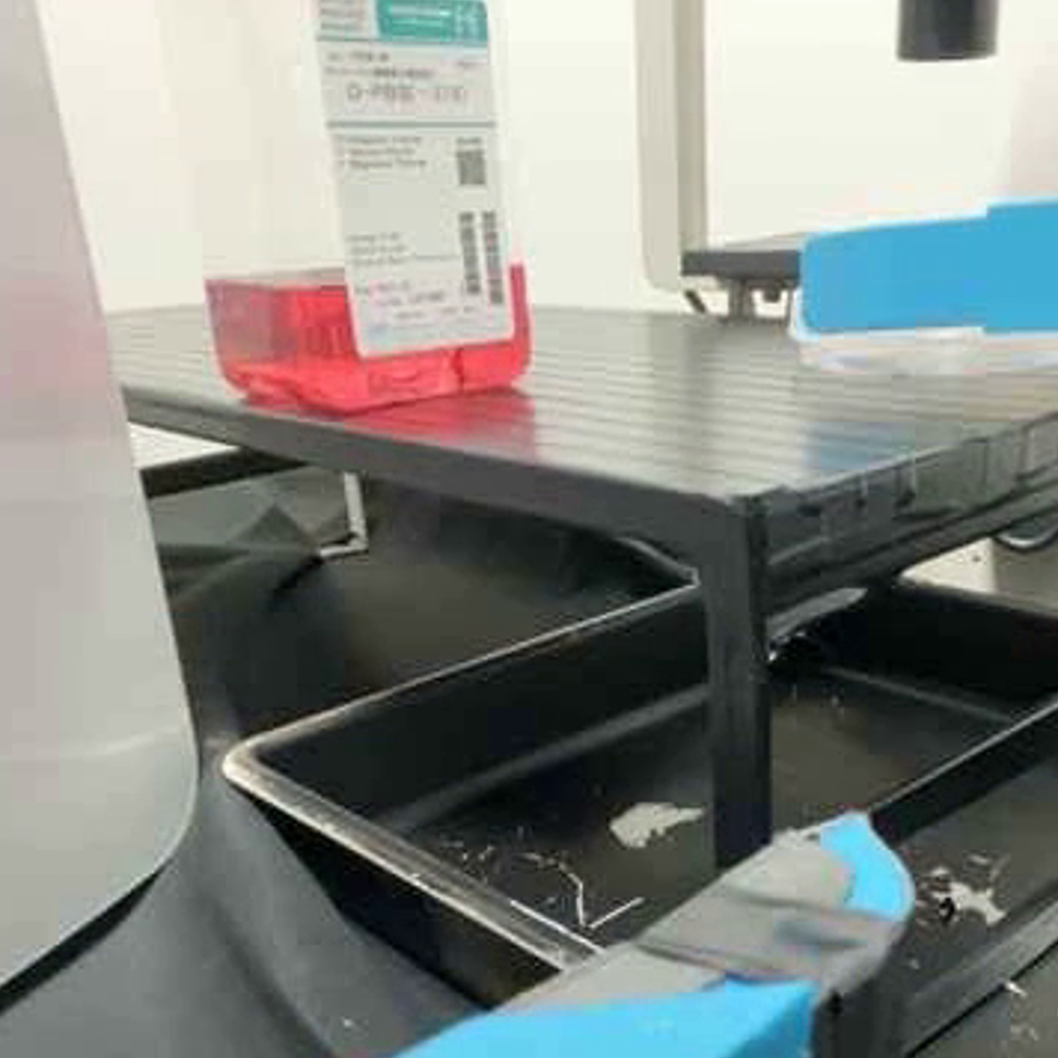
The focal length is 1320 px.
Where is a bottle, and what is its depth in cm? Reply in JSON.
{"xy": [337, 114], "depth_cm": 35.9}
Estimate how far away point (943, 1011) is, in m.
0.371
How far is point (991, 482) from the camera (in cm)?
31.2
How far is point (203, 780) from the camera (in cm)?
46.4
